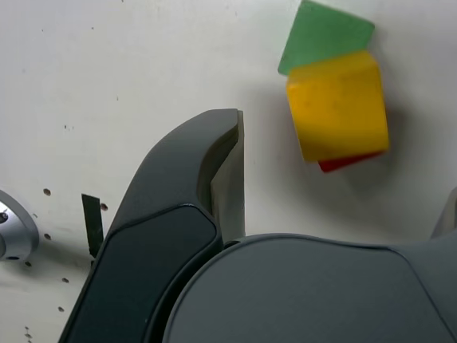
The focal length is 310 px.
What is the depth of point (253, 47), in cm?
21.1
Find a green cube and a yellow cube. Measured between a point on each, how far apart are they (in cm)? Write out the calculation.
Green cube: pixel (324, 32), depth ~ 19.4 cm
Yellow cube: pixel (338, 116), depth ~ 16.4 cm
Difference in the image plane ~ 5.6 cm
Depth difference = 19.4 - 16.4 = 3.0 cm
Straight-line distance = sqrt(difference in the image plane**2 + depth difference**2) = sqrt(5.6**2 + 3.0**2) = 6.4 cm
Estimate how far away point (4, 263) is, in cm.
40.2
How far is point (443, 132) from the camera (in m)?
0.207
